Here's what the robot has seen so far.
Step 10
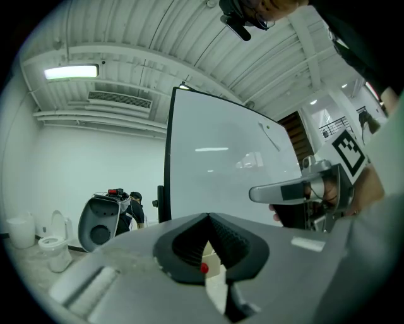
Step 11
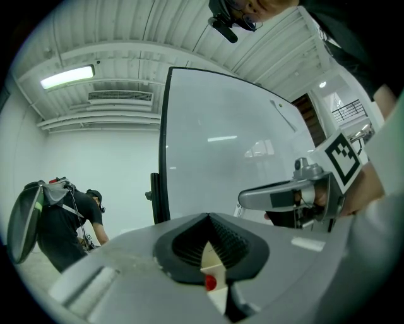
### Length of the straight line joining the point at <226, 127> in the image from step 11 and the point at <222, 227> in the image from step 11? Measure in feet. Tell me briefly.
Best guess: 1.0ft.

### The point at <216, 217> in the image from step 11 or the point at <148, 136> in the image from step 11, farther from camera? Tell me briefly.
Farther: the point at <148, 136> in the image from step 11

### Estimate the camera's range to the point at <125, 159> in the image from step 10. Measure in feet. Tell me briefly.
4.8ft or so.

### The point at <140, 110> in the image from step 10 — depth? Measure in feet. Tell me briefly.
Its depth is about 4.5ft.

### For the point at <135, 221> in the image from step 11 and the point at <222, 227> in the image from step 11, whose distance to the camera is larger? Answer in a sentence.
I'd go with the point at <135, 221> in the image from step 11.

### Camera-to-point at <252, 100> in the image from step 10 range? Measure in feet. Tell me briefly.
Its depth is about 5.4ft.

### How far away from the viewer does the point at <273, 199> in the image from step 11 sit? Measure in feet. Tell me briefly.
0.3ft from the camera.

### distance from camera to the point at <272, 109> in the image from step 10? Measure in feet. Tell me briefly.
That's 5.8ft.

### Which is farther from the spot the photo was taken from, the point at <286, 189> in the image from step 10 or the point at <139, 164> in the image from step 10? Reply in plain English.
The point at <139, 164> in the image from step 10, by depth.

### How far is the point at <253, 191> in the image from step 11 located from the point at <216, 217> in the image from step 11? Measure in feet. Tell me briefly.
~0.2ft

